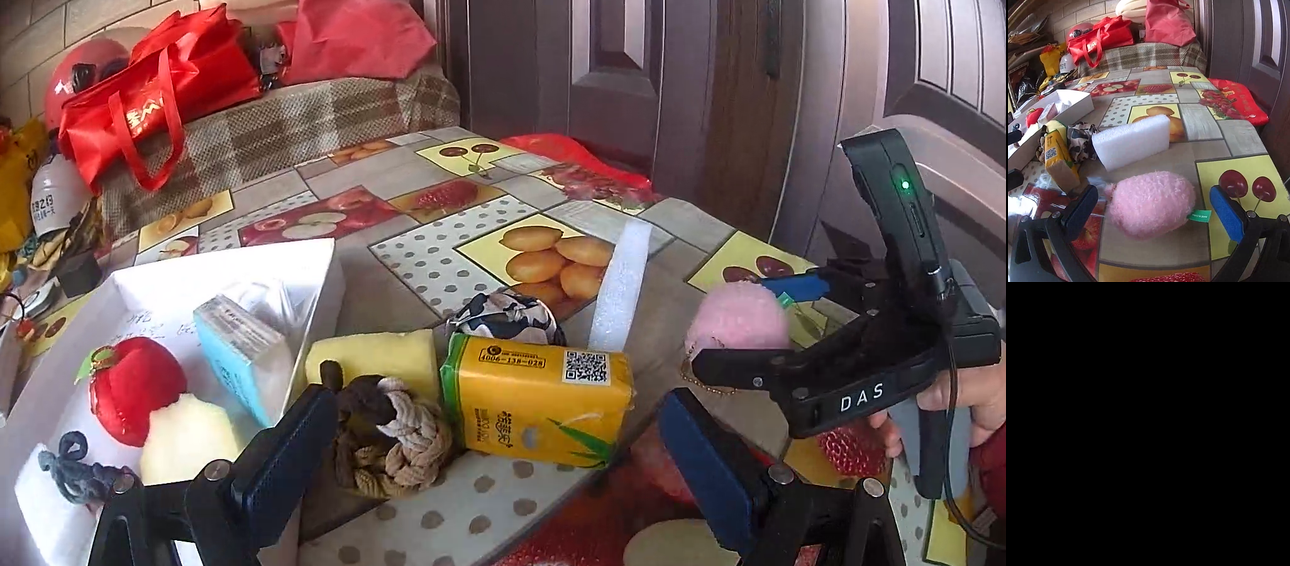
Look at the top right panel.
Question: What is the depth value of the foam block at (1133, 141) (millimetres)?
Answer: 145 mm.

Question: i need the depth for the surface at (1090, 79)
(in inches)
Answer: 20.9 in.

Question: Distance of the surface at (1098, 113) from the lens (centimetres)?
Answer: 28.2 cm.

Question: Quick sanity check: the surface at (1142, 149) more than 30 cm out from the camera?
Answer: No.

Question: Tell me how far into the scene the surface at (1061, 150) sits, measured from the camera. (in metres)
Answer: 0.132 m.

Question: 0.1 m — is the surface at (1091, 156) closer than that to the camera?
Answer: No.

